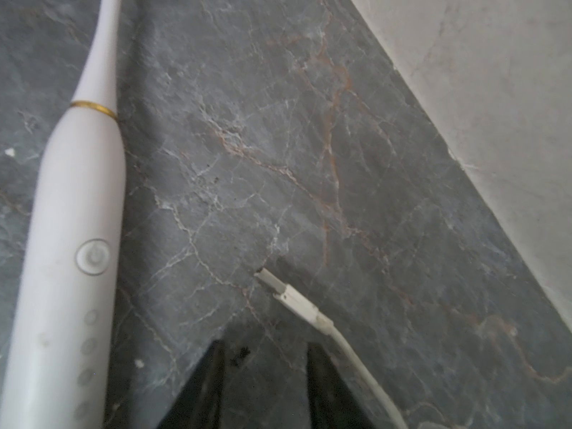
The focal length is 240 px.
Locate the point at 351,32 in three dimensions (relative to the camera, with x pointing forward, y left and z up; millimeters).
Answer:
(149, -39, 103)

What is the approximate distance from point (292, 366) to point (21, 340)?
88 millimetres

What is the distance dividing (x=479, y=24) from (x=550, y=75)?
0.041m

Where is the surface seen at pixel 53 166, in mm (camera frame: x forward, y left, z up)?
(66, 69, 13)

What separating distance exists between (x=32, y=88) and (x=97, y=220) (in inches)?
2.29

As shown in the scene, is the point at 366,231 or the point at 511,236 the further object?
the point at 511,236

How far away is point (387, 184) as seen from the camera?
138 mm

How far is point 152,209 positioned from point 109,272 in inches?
1.03

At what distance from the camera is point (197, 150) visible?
0.332ft

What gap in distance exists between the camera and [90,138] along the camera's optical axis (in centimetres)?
7.4

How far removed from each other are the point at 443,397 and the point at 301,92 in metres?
0.162

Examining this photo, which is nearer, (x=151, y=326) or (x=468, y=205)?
(x=151, y=326)

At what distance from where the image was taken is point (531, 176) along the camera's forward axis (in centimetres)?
15.5

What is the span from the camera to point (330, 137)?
129mm

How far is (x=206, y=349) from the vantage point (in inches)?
3.52

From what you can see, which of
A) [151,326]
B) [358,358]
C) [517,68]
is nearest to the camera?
[151,326]

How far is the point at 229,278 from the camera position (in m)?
0.097

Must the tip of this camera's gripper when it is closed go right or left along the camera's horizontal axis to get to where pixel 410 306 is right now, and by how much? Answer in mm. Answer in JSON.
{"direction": "right", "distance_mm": 70}

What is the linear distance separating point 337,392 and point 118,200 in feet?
0.293

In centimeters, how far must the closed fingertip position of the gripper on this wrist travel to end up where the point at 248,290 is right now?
2.4

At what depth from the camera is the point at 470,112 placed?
15.7 cm

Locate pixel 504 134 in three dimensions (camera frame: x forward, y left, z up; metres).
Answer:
(0.152, -0.129, 0.044)

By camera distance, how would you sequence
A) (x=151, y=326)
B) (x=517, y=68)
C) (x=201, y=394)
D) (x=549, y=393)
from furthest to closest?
(x=549, y=393) > (x=517, y=68) > (x=151, y=326) > (x=201, y=394)

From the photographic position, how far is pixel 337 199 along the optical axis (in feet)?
0.406

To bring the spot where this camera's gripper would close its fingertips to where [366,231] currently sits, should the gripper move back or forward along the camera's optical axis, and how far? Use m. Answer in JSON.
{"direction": "forward", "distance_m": 0.032}

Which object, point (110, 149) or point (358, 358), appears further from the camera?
point (358, 358)

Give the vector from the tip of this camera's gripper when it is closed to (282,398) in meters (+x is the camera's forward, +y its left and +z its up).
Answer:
(0.002, -0.005, -0.018)
